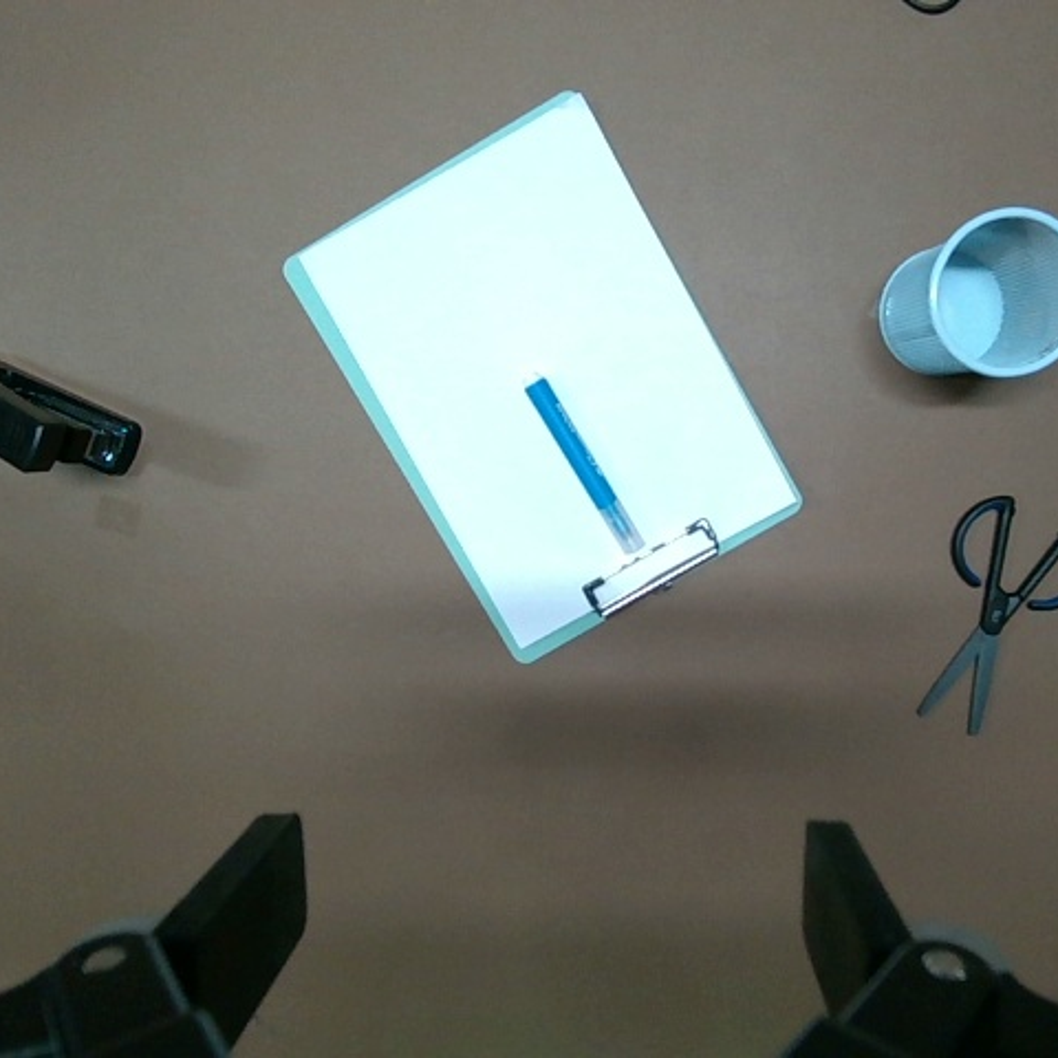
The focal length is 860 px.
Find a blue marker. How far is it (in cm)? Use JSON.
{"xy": [541, 395], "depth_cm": 55.5}
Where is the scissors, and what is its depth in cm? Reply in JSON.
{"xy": [997, 607], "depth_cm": 57.4}
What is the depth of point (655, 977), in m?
0.608
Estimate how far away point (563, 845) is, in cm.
59.8
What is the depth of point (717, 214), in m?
0.550
